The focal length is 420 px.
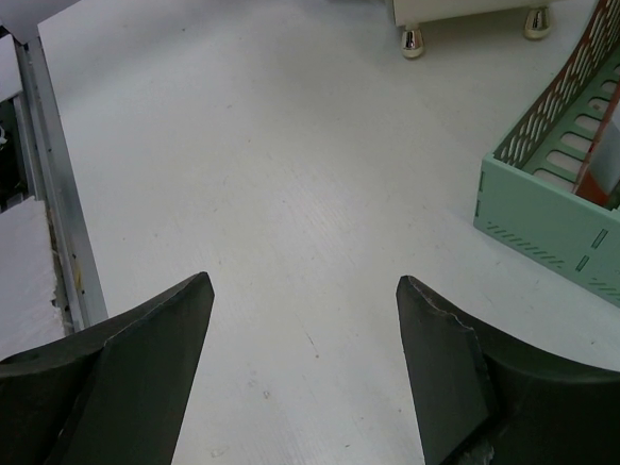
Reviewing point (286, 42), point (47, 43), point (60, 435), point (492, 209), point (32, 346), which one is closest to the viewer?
point (60, 435)

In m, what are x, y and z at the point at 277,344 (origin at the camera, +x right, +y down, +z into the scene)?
(-0.026, 0.090, 0.334)

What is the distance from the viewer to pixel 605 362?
26.8 centimetres

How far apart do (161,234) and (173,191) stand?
0.054 metres

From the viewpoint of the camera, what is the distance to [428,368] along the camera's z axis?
0.109 meters

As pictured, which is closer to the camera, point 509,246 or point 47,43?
point 509,246

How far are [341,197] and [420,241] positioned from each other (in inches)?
3.37

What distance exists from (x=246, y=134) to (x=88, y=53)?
360mm

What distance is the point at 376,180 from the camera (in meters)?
0.388

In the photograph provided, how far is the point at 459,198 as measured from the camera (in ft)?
1.169

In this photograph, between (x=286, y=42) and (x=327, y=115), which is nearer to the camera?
(x=327, y=115)

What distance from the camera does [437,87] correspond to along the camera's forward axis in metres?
0.425

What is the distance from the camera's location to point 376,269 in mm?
344

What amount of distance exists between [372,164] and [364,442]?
0.789 feet

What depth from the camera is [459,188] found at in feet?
1.185

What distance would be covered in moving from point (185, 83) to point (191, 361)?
48.6cm

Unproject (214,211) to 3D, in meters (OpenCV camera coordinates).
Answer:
(-0.096, -0.021, 0.421)

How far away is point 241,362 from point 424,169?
0.762 feet

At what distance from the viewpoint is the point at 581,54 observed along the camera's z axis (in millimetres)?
304

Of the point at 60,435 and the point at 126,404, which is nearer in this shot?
the point at 60,435

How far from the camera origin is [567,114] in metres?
0.363

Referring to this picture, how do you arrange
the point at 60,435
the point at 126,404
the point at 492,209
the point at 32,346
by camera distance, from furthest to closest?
the point at 32,346 → the point at 492,209 → the point at 126,404 → the point at 60,435

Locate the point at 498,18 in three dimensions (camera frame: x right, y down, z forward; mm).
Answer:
(207, -235, 451)
